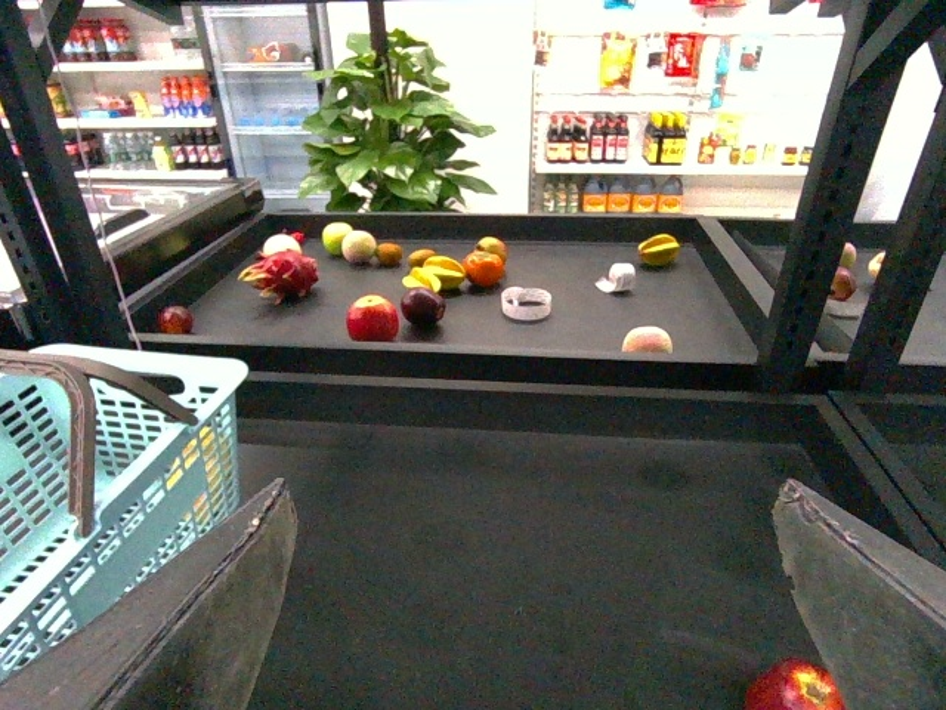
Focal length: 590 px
Input: Quick check: is the red fruit seen at (284, 274) narrow enough for fingers that open to 7.3 cm? Return JSON.
Output: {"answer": false}
Input: Which direction must the red fruit seen at (284, 274) be moved, horizontally, to be centred in the photograph? Return JSON.
Output: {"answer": "right"}
Input: what's the camera-frame offset from the red apple seen at (373, 318) to the red fruit seen at (284, 274) (left/right, up/down, forward/back)? (in centimetres) A rough figure will do. Count right and up and forward as positive. Return JSON.
Output: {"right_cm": -21, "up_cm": 10, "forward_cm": 16}
